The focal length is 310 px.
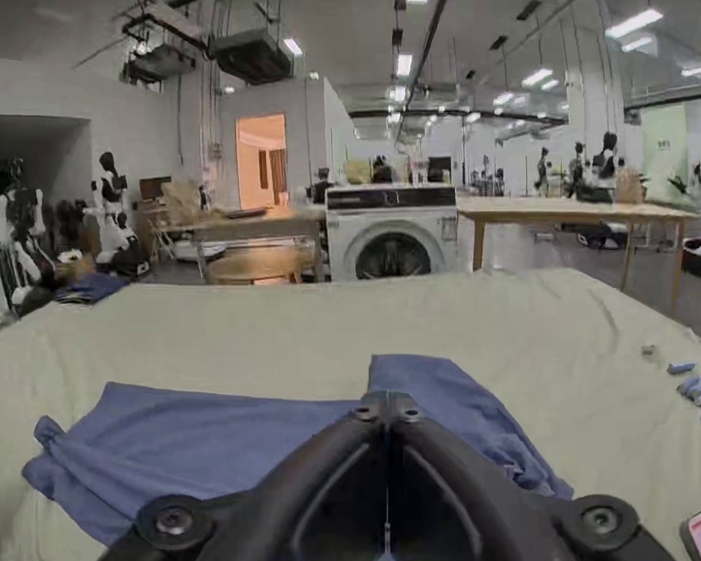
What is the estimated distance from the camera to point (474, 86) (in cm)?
697.4

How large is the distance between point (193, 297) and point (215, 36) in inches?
252.20

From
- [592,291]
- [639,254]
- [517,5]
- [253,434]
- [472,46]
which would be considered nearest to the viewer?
[253,434]

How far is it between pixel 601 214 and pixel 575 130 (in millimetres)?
5465

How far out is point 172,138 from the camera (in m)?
5.15

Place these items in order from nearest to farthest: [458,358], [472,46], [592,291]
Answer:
[458,358] < [592,291] < [472,46]

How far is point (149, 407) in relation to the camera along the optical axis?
395 mm

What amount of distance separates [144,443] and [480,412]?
0.46 m

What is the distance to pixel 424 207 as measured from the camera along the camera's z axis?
1.27 meters

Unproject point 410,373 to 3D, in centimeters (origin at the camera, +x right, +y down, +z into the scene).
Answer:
(8.3, 13.4, 42.2)

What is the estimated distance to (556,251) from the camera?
126.09 inches

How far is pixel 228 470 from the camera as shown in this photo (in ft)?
1.01

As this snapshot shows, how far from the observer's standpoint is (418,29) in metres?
6.05

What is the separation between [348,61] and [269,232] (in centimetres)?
794.9

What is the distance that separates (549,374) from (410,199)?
3.260ft

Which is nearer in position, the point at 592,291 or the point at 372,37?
the point at 592,291

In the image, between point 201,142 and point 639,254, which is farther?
point 201,142

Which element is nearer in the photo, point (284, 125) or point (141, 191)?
point (141, 191)

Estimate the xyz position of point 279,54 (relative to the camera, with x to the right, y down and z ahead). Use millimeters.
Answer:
(-1450, -4131, 4647)

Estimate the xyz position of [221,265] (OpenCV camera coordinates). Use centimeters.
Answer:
(-81.3, -8.6, 185.1)

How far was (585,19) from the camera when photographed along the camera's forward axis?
133.75 inches

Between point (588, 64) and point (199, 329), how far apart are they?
7346 millimetres

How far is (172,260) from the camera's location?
400.0 cm
